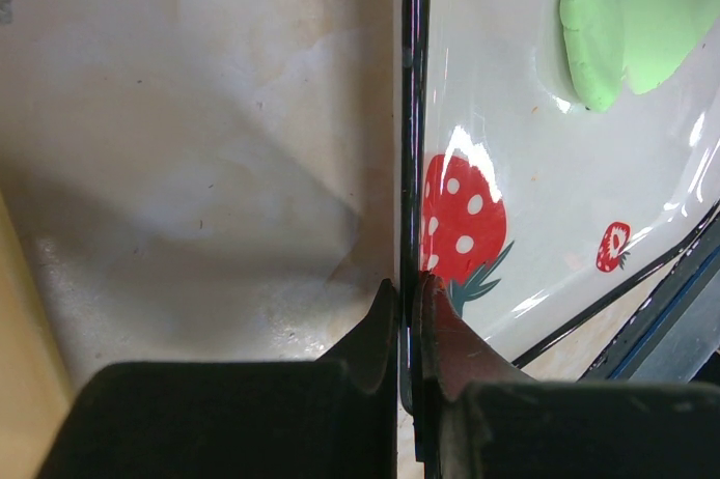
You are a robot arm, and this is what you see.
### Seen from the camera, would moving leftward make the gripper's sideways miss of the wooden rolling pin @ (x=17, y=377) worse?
No.

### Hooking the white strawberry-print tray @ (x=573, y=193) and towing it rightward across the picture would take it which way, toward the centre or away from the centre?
Away from the centre.

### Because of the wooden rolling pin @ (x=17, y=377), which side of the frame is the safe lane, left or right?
Right.

